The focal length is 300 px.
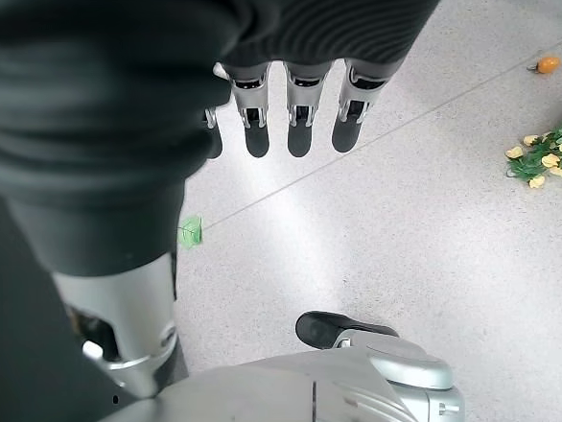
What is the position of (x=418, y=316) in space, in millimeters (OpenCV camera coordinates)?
(239, 184, 540)

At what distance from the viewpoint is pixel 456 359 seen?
1.688 feet

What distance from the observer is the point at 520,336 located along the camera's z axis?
507 mm

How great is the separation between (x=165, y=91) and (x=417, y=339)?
1.957 feet

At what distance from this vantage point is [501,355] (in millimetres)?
505

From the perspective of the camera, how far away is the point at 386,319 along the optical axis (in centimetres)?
54.6

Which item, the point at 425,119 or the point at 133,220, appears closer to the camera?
the point at 133,220

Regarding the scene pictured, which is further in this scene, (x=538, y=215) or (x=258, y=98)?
(x=538, y=215)

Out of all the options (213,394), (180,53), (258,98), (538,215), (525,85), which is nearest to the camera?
(180,53)

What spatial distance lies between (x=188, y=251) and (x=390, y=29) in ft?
2.05

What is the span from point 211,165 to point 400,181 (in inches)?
15.57

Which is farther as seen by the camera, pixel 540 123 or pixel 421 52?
pixel 421 52

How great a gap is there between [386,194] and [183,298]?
46.5 centimetres

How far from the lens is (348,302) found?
56.4 cm

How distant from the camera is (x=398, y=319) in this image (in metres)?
0.54

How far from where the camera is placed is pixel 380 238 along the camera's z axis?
1.902 ft

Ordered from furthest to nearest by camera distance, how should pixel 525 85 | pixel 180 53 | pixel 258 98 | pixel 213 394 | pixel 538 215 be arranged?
pixel 525 85, pixel 538 215, pixel 258 98, pixel 213 394, pixel 180 53

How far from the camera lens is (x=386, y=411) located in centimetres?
13.1

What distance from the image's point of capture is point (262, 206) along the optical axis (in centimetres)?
63.7

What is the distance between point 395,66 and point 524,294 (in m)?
0.57

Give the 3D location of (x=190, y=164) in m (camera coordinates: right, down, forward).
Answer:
(-0.018, -0.009, 0.059)

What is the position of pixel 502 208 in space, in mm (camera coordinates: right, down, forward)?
(381, -3, 555)
